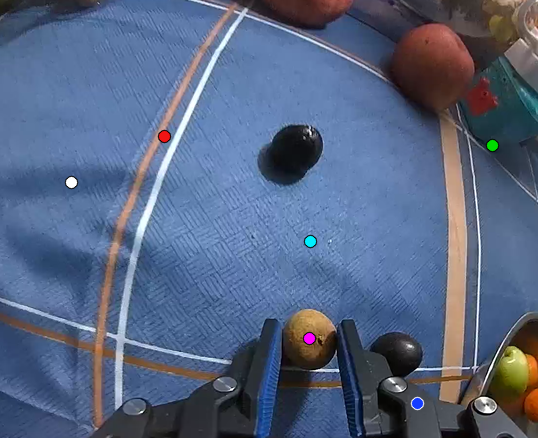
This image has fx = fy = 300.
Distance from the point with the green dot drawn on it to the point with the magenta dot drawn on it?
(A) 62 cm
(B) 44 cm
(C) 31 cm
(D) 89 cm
(C) 31 cm
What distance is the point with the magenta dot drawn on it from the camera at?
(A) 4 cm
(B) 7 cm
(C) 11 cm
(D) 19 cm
(C) 11 cm
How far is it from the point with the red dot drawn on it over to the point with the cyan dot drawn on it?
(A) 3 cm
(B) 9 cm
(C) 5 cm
(B) 9 cm
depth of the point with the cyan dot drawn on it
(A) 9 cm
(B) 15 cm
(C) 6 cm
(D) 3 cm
(B) 15 cm
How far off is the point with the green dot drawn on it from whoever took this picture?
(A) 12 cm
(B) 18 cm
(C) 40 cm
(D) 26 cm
(D) 26 cm
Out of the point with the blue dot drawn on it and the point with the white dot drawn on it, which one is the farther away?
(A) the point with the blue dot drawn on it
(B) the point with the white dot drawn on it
(B) the point with the white dot drawn on it
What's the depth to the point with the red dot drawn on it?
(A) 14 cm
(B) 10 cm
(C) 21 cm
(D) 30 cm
(A) 14 cm
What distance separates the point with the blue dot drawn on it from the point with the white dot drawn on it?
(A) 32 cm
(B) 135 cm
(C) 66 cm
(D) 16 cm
(D) 16 cm
